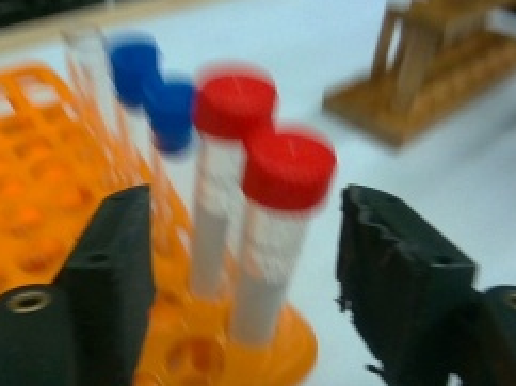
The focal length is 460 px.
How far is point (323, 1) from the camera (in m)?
0.513
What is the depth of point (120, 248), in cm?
7.6
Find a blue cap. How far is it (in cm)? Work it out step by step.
Location: (133, 50)
Edges: (131, 37), (138, 105)
Size in pixels = √((138 - 131)² + (105 - 37)²) = 68 px
Physical size ≈ 2.1 cm
Depth = focal length × physical size / size in pixels = 460 × 2.1 / 68 = 14.2 cm
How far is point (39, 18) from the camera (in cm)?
192.4
